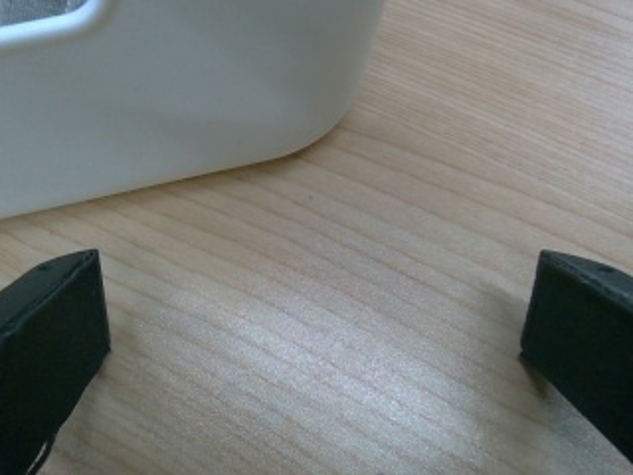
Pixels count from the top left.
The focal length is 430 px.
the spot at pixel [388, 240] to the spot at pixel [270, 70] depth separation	2 cm.
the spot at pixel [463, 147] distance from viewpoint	13 cm.
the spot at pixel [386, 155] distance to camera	12 cm.
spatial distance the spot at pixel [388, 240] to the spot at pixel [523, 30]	10 cm.
